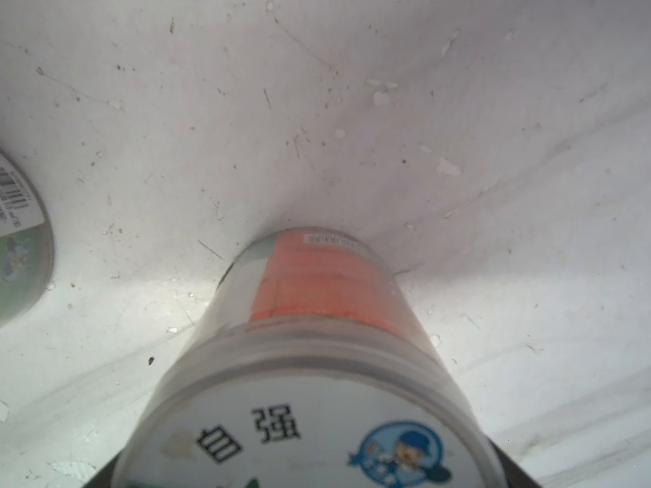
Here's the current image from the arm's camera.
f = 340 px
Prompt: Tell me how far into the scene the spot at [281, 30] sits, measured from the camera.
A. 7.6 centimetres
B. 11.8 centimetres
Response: B

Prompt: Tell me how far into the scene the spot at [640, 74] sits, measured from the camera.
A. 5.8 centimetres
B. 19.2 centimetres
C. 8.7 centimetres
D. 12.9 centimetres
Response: D

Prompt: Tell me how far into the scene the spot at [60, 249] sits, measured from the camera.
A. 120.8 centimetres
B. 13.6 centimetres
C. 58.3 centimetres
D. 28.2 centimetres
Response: B

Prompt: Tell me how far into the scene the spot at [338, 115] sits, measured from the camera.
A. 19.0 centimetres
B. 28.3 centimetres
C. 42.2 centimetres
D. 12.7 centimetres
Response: D

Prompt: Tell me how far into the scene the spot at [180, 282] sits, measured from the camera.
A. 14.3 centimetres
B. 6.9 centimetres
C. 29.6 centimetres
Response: A

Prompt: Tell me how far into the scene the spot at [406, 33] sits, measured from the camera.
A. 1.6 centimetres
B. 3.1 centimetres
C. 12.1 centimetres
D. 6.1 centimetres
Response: C

